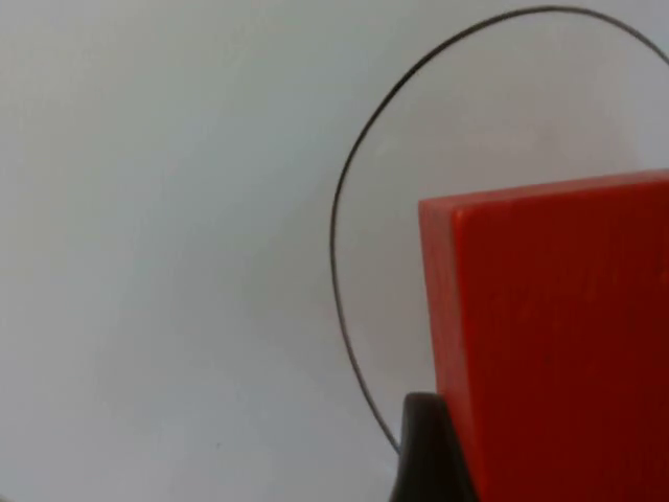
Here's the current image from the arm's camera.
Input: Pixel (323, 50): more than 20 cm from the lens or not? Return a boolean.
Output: False
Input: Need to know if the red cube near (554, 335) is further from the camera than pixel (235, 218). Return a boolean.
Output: False
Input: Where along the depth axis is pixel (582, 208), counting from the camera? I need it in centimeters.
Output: It's about 8.3 cm away.
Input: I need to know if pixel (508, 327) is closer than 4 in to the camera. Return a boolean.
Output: True
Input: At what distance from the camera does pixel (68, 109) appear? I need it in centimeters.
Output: Maybe 14.6 cm.
